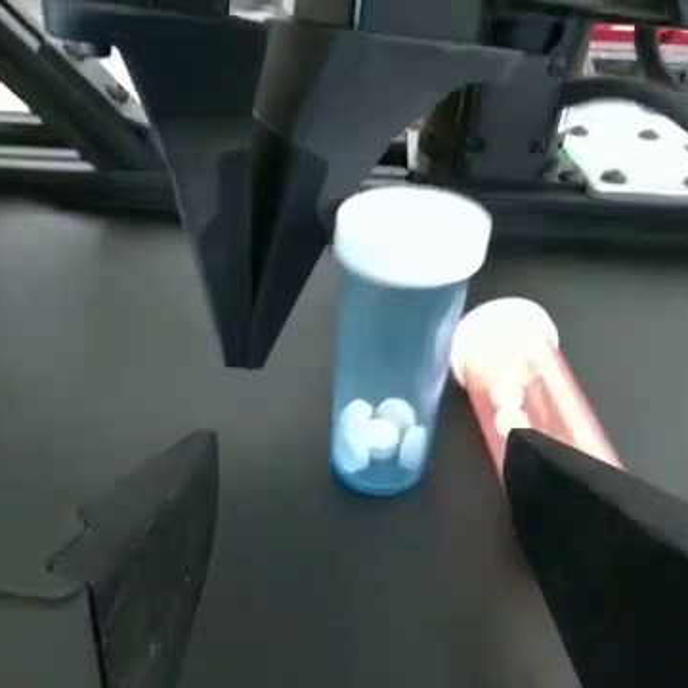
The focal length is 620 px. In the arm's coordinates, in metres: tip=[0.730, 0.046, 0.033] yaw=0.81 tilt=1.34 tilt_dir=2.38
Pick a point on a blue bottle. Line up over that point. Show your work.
Blue bottle: at (392, 344)
Spot straight below the gripper: (352, 552)
Error right in the image ≈ 0.007 m
Error up in the image ≈ 0.017 m
Image right, in the arm's axes = (cos(yaw), sin(yaw)) = (cos(0.81), sin(0.81)) = (0.689, 0.724)
Image up, in the arm's axes = (-sin(yaw), cos(yaw)) = (-0.724, 0.689)
Move = error right × image right + error up × image up = 0.007 × (0.689, 0.724) + 0.017 × (-0.724, 0.689) = (-0.007, 0.017) m
Target = tip + move = (0.730, 0.046) + (-0.007, 0.017) = (0.723, 0.063) m
Length of the move = √((-0.007)² + 0.017²) = 0.018 m
Lined up to begin with (within 0.02 m)? 0.018 < 0.02, so yes
